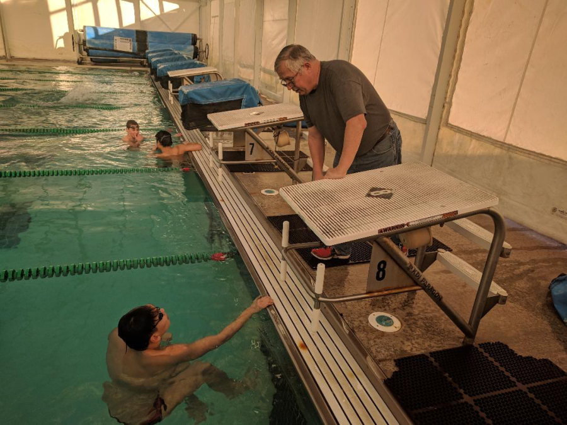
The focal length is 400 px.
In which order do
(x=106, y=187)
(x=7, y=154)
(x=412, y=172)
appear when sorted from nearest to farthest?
(x=412, y=172) < (x=106, y=187) < (x=7, y=154)

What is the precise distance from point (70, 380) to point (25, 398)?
261 mm

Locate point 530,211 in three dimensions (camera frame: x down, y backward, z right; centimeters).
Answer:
(-1, -429, 267)

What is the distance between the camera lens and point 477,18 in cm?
473

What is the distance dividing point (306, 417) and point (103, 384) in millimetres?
1333

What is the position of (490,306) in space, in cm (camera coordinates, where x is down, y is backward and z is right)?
(54, -229, 120)

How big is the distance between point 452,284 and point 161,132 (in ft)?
17.4

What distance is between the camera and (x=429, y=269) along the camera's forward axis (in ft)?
11.0

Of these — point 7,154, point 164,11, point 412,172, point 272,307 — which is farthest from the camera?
point 164,11

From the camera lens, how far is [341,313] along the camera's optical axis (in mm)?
2711

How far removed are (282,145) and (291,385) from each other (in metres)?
3.66

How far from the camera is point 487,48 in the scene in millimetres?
4609

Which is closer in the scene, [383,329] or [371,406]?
[371,406]

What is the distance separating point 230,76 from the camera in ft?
51.9

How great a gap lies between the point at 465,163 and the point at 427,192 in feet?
11.0

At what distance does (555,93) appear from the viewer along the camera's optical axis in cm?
393

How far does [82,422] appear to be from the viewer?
2375 mm

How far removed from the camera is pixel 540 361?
2342 millimetres

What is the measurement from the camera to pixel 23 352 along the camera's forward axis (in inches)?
112

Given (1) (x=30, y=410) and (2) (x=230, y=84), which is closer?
(1) (x=30, y=410)

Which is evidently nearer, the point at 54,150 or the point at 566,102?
the point at 566,102

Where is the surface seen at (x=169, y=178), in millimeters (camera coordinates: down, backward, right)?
(-523, -6102, -1749)

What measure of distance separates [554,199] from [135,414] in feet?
13.9
